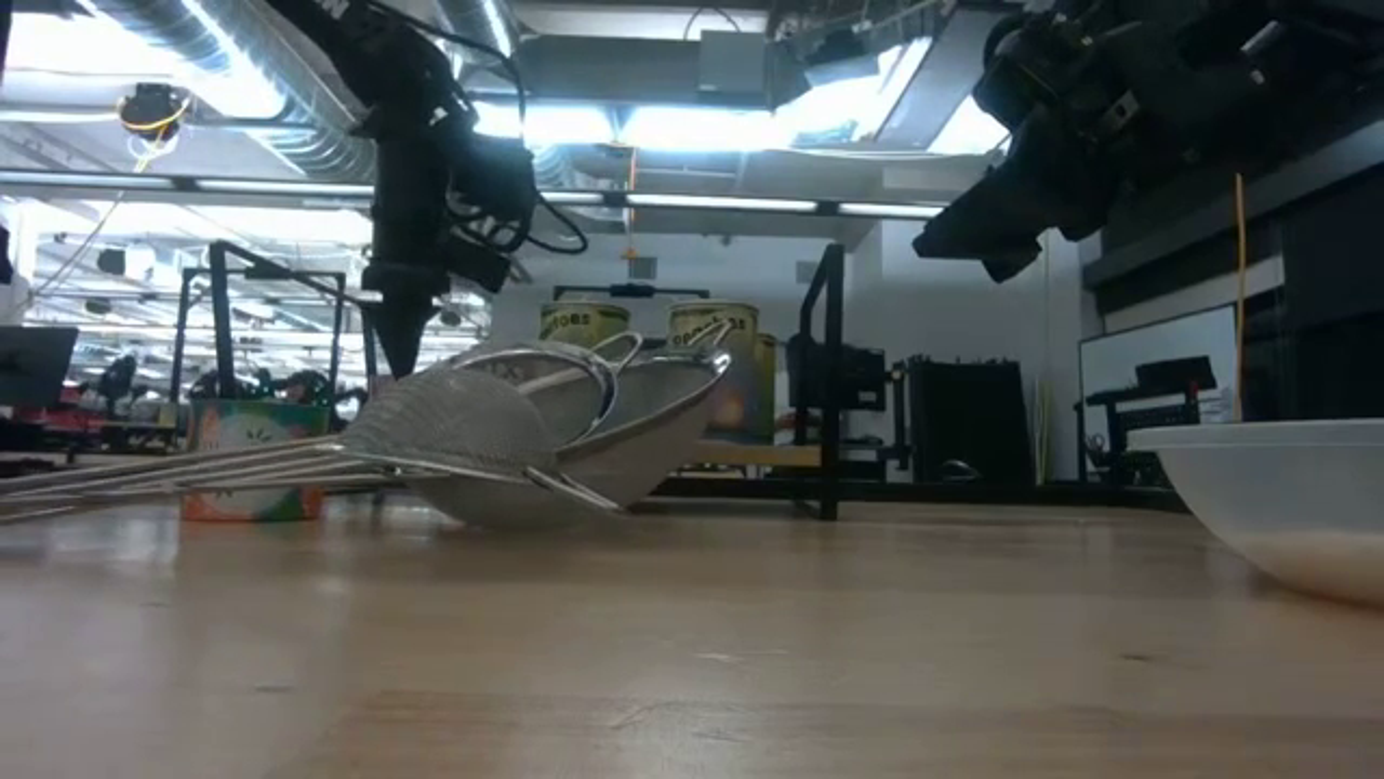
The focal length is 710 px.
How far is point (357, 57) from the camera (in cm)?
54.7
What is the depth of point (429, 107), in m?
0.576
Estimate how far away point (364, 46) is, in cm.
54.1
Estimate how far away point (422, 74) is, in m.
0.563
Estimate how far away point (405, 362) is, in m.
0.591
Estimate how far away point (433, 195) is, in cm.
58.0
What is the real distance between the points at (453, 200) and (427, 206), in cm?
6.2
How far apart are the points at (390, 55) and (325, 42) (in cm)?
5.2
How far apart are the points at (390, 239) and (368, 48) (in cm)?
14.3
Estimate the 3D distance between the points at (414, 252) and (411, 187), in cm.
5.1
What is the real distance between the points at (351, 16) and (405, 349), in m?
0.259
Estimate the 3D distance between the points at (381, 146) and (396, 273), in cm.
13.1
